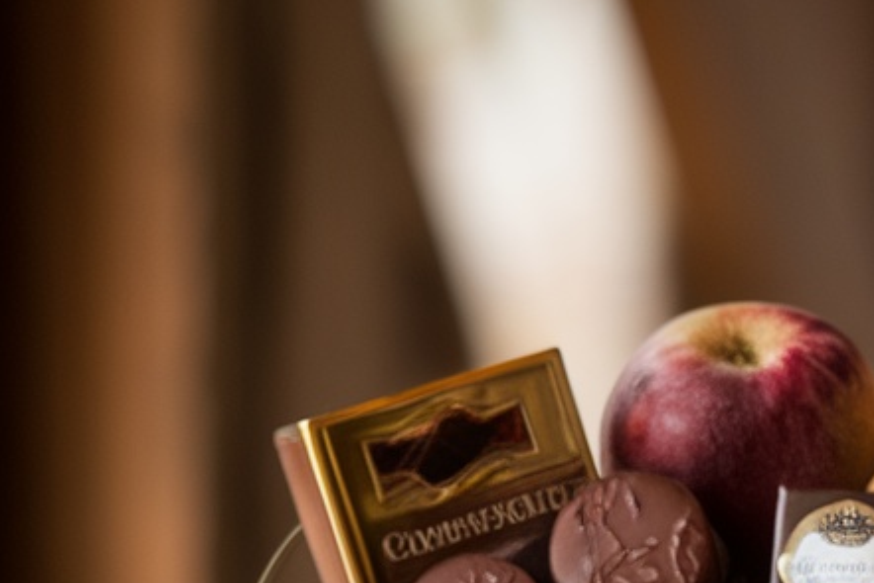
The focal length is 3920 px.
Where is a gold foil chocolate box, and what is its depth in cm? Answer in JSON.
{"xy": [434, 483], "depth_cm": 115.3}
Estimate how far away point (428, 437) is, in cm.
115.2
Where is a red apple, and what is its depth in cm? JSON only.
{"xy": [748, 416], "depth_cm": 117.2}
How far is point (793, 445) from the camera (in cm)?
117.4
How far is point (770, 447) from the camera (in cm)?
117.2
